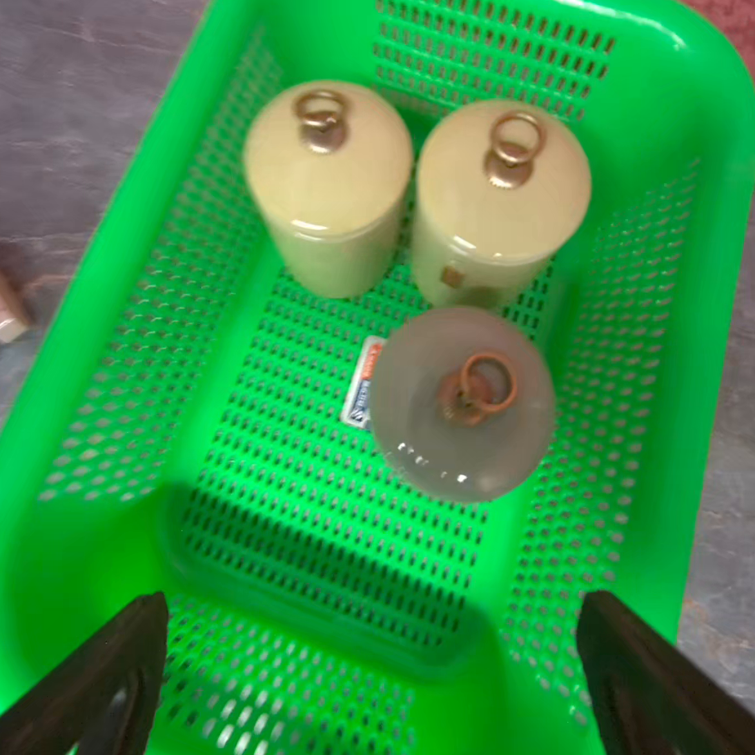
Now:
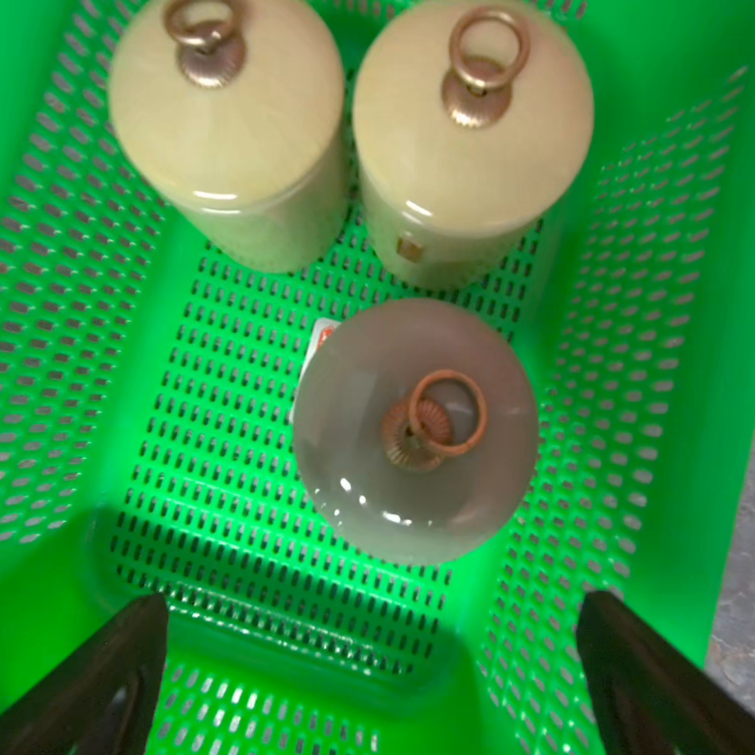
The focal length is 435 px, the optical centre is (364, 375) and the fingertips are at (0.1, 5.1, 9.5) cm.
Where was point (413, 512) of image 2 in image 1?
[462, 462]
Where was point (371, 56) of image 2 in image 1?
[432, 139]
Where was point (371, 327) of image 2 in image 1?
[427, 325]
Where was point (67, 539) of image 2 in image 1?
[151, 504]
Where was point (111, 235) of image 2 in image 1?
[215, 259]
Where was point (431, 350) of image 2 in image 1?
[475, 339]
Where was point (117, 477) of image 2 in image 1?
[193, 458]
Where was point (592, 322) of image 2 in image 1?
[590, 355]
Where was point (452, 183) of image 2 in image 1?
[487, 226]
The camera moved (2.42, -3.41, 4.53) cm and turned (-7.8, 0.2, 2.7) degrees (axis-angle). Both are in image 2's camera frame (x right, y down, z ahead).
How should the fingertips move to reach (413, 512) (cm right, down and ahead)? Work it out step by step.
In image 1: (462, 462)
Lens distortion: small
With the camera's turn undone = (462, 462) rotated by (7.8, -0.2, -2.7) degrees = (461, 397)
Shift in y = 397 - 512 = -115 px
Pixels from centre = 397 - 375 = 22 px
Depth = (focal length · move down - pixels from centre · move ahead) / shift = (435 · (-3.41) - 22 · 4.53) / (-115) = (-1483.35 - 99.66) / (-115) = -1583.01 / (-115) = 13.8 cm
Right of the camera ≈ 1.6 cm
Down from the camera ≈ 4.0 cm
From the fingertips = (right, down, depth) - fingertips = (1.6, 4.0, 13.8) - (0.1, 5.1, 9.5) = (1.5, -1.1, 4.3) cm
Between the fingers? no
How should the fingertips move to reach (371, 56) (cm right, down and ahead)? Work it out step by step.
In image 1: (432, 139)
Lens distortion: small
With the camera's turn undone = (432, 139) rotated by (7.8, -0.2, -2.7) degrees = (423, 53)
Shift in x = 423 - 371 = 52 px
Pixels from centre = 423 - 364 = 59 px
Depth = (focal length · move right - pixels from centre · move ahead) / shift = (435 · 2.42 - 59 · 4.53) / 52 = (1052.7 - 267.27) / 52 = 785.43 / 52 = 15.1 cm
Right of the camera ≈ 0.3 cm
Down from the camera ≈ -10.3 cm
From the fingertips = (right, down, depth) - fingertips = (0.3, -10.3, 15.1) - (0.1, 5.1, 9.5) = (0.2, -15.4, 5.6) cm
Between the fingers? no
